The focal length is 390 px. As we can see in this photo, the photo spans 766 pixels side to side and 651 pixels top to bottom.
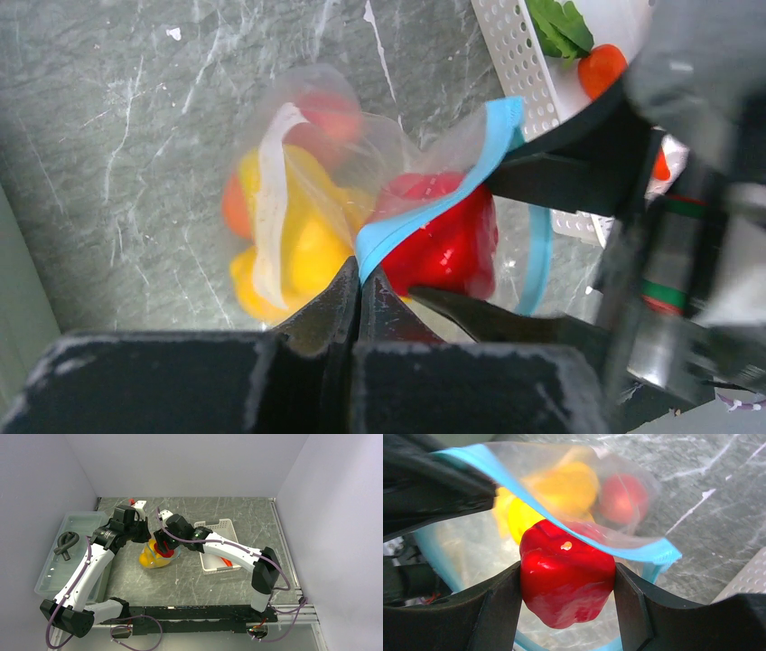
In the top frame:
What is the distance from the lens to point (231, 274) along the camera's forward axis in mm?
359

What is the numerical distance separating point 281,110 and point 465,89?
188 millimetres

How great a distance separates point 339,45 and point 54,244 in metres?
0.309

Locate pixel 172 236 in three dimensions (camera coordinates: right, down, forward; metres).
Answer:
(-0.190, 0.016, 0.352)

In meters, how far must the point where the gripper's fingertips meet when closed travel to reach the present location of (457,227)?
0.060

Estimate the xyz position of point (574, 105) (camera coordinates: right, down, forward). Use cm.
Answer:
(21.4, -12.6, 42.8)

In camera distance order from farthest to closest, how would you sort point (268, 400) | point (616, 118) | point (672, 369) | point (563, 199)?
point (563, 199), point (616, 118), point (672, 369), point (268, 400)

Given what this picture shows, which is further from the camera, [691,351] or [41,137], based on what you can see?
[41,137]

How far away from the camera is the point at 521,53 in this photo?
1.160 feet

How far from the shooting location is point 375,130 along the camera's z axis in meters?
0.384

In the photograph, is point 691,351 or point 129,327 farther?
point 129,327

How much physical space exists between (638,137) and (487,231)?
8.4cm

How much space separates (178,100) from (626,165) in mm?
349

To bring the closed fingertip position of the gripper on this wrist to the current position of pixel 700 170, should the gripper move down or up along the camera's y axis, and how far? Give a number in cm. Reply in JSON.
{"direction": "up", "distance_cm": 3.0}

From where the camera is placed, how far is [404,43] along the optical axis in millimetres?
387

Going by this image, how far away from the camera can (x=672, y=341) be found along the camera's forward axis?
0.293ft

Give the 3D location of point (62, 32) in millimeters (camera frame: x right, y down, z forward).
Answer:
(-267, -156, 323)

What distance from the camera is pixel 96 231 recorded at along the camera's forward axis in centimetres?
33.8

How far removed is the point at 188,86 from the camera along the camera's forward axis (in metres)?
0.347

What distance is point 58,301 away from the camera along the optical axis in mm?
334

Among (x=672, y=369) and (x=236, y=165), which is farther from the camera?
(x=236, y=165)

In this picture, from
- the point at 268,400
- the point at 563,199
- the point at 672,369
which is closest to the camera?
the point at 268,400

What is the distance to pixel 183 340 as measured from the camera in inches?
1.35

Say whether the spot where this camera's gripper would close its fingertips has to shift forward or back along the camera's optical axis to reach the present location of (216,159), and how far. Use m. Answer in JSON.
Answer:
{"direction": "forward", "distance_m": 0.206}

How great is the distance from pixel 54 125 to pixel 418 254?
13.35 inches

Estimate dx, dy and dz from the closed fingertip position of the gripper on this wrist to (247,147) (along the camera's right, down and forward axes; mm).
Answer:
(-119, -84, 211)
